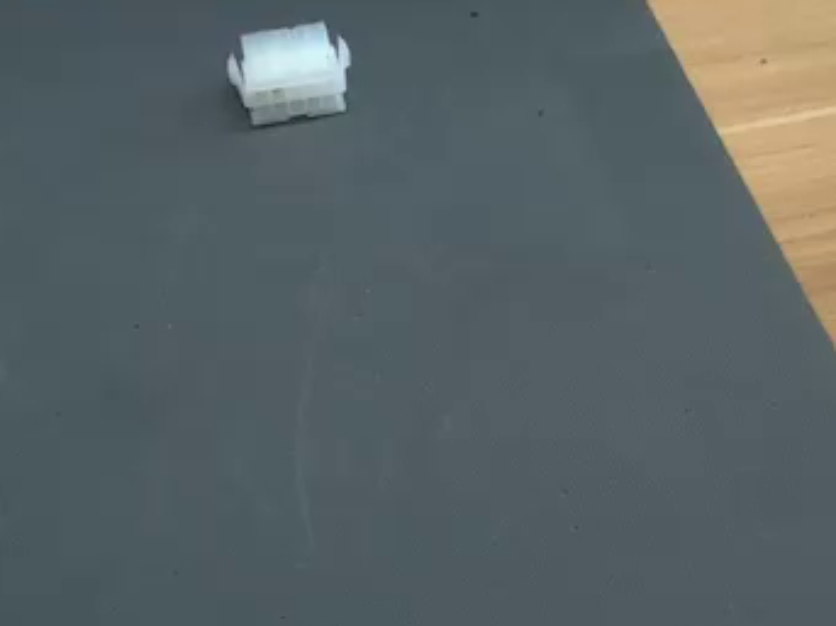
[request] Do you think the white terminal is too wide for the gripper fingers if they open to 42 mm?
[reply] no
[request] which way should the white terminal move sideways to be horizontally centered in the image? one word please.
[reply] right
